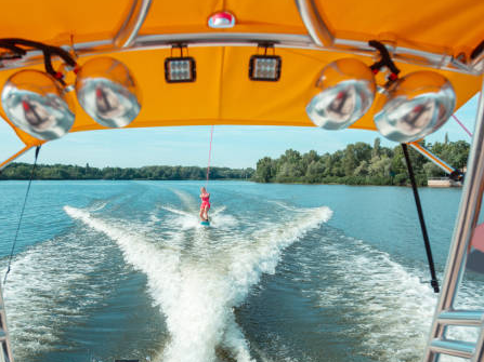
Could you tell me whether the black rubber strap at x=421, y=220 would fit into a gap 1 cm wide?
no
